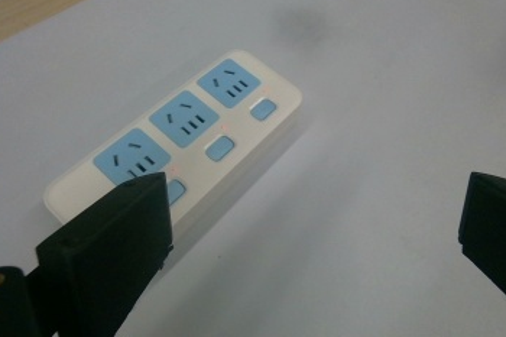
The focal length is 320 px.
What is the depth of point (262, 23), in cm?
29.6
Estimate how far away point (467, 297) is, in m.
0.21
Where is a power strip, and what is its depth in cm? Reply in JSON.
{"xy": [175, 138], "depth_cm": 20.1}
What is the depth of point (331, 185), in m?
0.23
